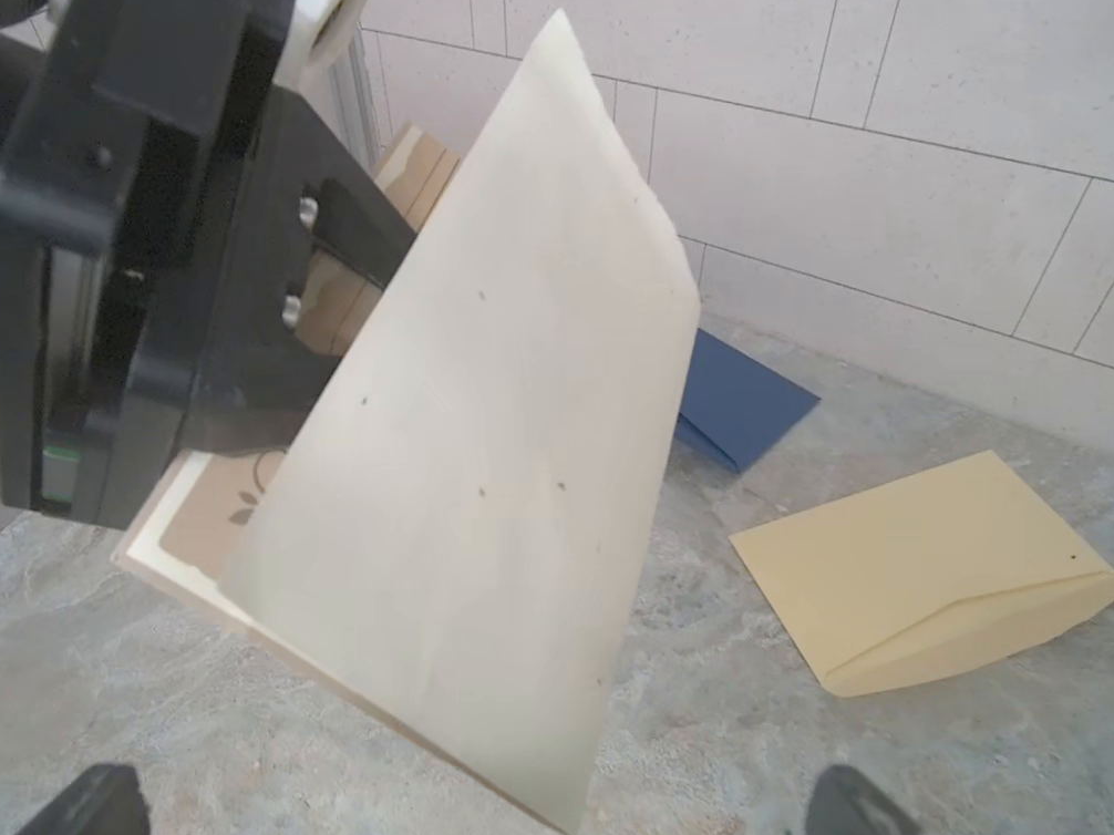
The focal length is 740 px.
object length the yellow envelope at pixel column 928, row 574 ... 8.6 inches
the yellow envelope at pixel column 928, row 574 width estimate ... 5.2 inches
